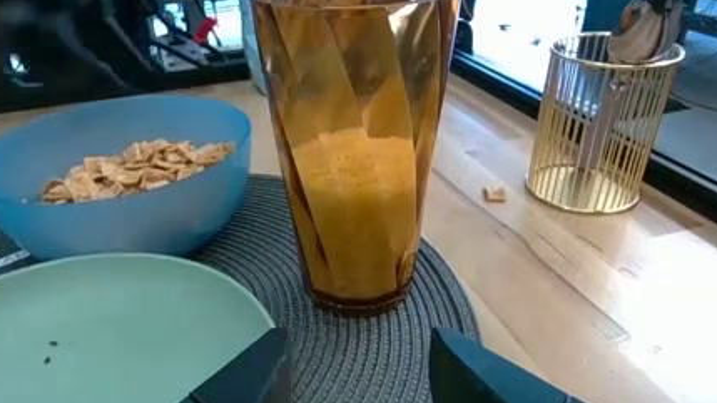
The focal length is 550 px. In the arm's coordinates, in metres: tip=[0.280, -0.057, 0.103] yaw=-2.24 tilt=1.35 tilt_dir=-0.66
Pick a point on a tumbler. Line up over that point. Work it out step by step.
Tumbler: pixel (358, 134)
Going straight down, the gripper lands: below the image
Error right in the image ~ 0.003 m
Error up in the image ~ 0.146 m
Image right, in the arm's axes = (cos(yaw), sin(yaw)) = (cos(-2.24), sin(-2.24)) = (-0.620, -0.784)
Image up, in the arm's axes = (-sin(yaw), cos(yaw)) = (0.784, -0.620)
Move = error right * image right + error up * image up = 0.003 * (-0.620, -0.784) + 0.146 * (0.784, -0.620) = (0.113, -0.093) m
Target = tip + move = (0.280, -0.057) + (0.113, -0.093) = (0.393, -0.150) m
Length of the move = sqrt(0.113**2 + (-0.093)**2) = 0.146 m
Already lined up (within 0.02 m)? 0.146 >= 0.02, so no
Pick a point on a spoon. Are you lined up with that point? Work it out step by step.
Spoon: pixel (642, 27)
Going straight down, the gripper lands: below the image
Error right in the image ~ 0.174 m
Error up in the image ~ 0.261 m
Image right, in the arm's axes = (cos(yaw), sin(yaw)) = (cos(-2.24), sin(-2.24)) = (-0.620, -0.784)
Image up, in the arm's axes = (-sin(yaw), cos(yaw)) = (0.784, -0.620)
Move = error right * image right + error up * image up = 0.174 * (-0.620, -0.784) + 0.261 * (0.784, -0.620) = (0.097, -0.298) m
Target = tip + move = (0.280, -0.057) + (0.097, -0.298) = (0.377, -0.355) m
Length of the move = sqrt(0.097**2 + (-0.298)**2) = 0.313 m
Lined up (within 0.02 m)? 0.313 >= 0.02, so no
